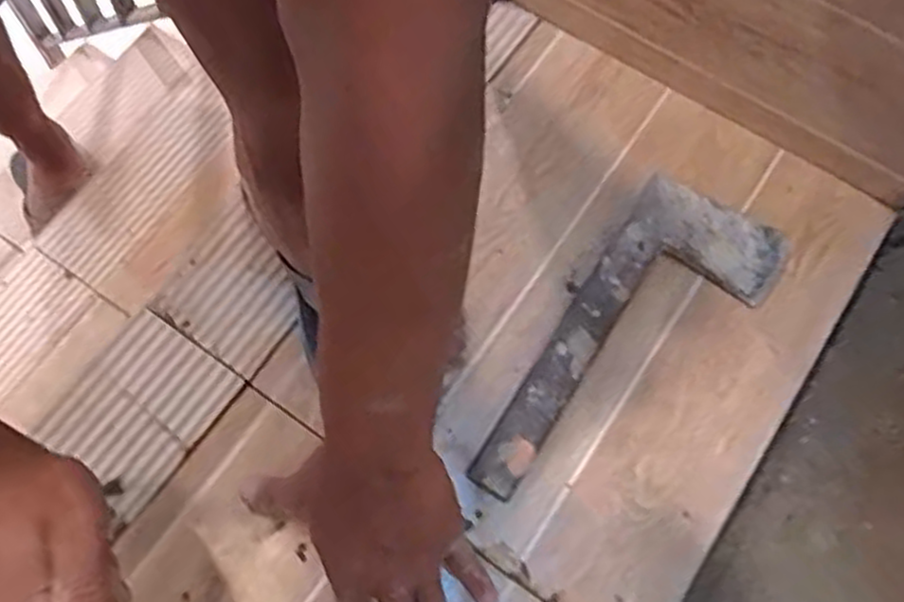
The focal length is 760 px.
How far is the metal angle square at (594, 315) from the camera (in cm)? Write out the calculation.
Edges: (711, 198), (502, 501)
Physical span ~ 25.9 cm
Span in pixels = sqrt((711 - 502)**2 + (501 - 198)**2) = 368 px
Depth = focal length * physical span / span in pixels = 760 * 25.9 / 368 = 53.5 cm
